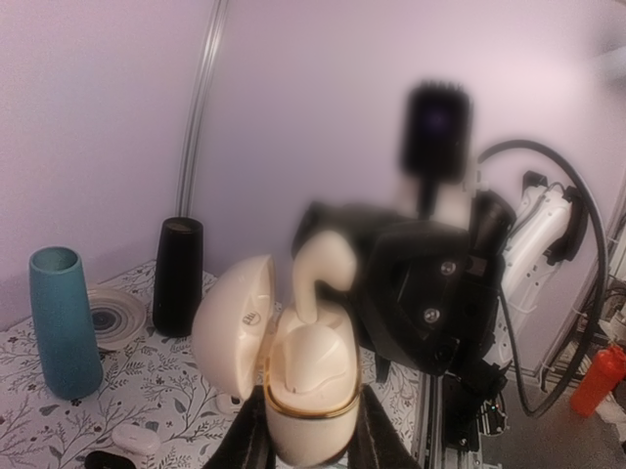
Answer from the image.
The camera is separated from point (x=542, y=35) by 49.7 cm.
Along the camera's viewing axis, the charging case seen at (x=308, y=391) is 6.2 cm out.
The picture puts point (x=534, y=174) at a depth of 36.1 cm.
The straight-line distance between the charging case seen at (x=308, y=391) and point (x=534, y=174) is 42.9 cm.
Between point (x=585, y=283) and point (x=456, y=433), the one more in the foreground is point (x=456, y=433).
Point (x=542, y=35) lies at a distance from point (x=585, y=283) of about 55.3 cm.
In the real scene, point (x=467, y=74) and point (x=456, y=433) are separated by 68.3 cm, point to point.
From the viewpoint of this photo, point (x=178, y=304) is 54.7 cm away.
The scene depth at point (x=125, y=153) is 62.4 cm.
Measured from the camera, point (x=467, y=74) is 57.9 cm away.
